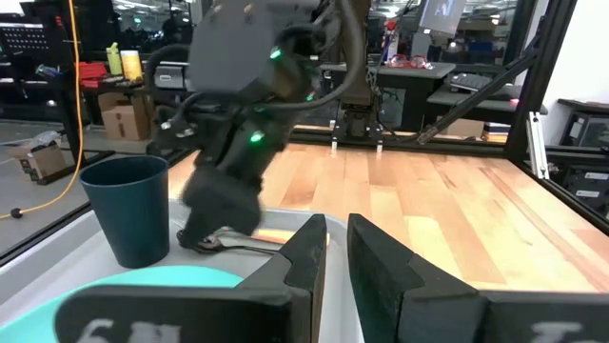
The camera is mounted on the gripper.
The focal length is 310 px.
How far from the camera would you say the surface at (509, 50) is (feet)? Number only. 11
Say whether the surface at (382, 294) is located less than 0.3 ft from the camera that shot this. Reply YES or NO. YES
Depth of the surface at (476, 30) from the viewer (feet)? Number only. 11
